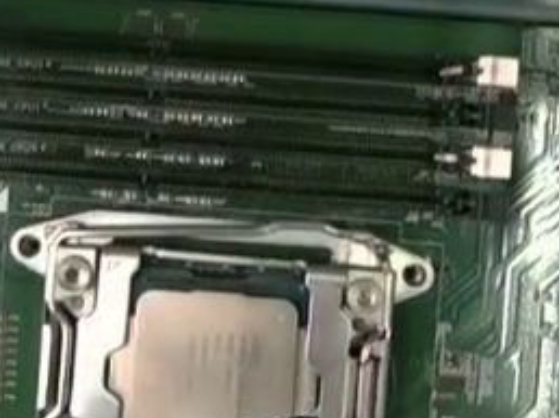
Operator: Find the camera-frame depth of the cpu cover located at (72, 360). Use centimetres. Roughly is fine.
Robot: 21 cm
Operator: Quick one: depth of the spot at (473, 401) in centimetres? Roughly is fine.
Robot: 22 cm
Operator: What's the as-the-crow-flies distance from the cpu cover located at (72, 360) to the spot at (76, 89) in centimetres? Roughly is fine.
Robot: 7 cm
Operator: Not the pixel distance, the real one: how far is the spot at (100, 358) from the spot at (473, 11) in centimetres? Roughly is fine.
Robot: 12 cm
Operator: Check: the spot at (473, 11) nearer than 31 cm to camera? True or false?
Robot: true
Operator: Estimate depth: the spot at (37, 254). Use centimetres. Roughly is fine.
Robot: 21 cm
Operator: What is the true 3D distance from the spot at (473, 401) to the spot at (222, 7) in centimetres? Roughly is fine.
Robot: 11 cm
